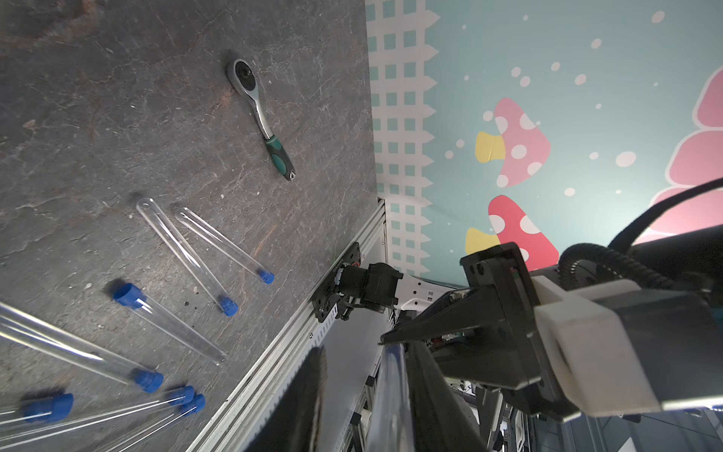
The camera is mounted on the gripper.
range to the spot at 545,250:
67.3 cm.
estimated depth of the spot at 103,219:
20.5 cm.
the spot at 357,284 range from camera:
54.2 cm.
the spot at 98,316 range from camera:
21.1 cm.
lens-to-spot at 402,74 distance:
61.9 cm.
